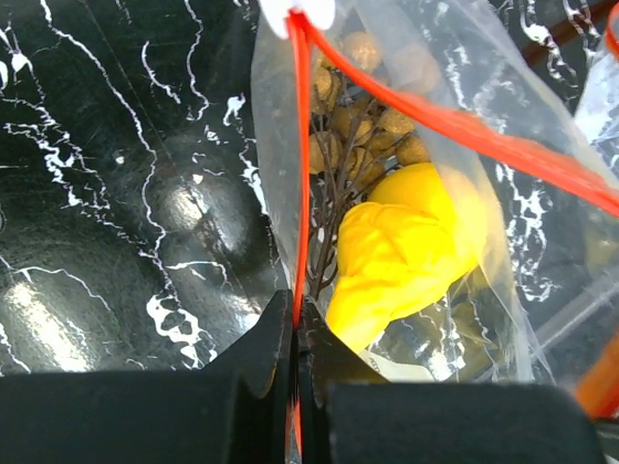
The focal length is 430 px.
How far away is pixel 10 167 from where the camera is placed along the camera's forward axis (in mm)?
246

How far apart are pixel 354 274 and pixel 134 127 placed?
0.549 feet

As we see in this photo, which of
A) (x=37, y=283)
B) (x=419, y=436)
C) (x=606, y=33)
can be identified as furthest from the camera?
(x=606, y=33)

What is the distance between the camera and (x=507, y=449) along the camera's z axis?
31 mm

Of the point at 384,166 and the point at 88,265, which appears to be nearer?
the point at 88,265

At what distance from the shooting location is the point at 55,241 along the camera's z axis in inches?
10.16

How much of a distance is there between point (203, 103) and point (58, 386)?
0.274m

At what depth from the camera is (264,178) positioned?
11.98 inches

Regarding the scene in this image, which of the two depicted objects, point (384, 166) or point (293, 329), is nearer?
point (293, 329)

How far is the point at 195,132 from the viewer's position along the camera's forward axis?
11.19 inches

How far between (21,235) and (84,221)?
0.035 meters

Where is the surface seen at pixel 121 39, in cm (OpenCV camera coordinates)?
(-11.5, -11.7, 26.3)

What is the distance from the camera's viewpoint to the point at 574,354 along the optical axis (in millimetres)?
423

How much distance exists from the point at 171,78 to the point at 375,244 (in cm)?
16.9

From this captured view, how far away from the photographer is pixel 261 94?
296mm

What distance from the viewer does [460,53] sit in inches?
13.65

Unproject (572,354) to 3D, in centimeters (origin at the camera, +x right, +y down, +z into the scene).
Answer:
(26.0, 12.1, 42.2)

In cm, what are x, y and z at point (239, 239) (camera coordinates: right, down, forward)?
(-4.9, 0.5, 30.1)

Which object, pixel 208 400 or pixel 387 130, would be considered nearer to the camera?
pixel 208 400

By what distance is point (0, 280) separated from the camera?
248 millimetres

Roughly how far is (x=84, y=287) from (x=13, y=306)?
4.0 cm

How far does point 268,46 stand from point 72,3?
0.386 feet

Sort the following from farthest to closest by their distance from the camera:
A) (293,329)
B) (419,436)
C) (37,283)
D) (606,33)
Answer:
1. (606,33)
2. (37,283)
3. (293,329)
4. (419,436)
